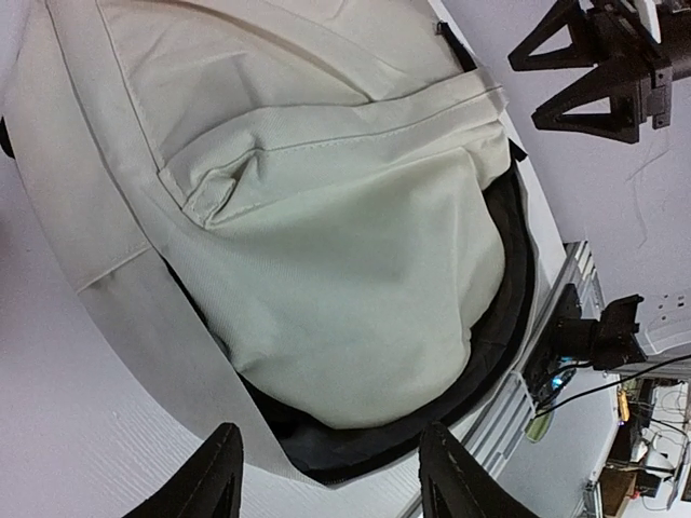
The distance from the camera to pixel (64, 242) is 13.8 cm.
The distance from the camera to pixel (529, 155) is 52.6 cm.
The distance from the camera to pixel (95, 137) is 14.5 cm.
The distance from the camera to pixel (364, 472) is 16.4 cm.
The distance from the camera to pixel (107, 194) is 14.8 cm.
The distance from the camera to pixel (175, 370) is 15.4 cm.
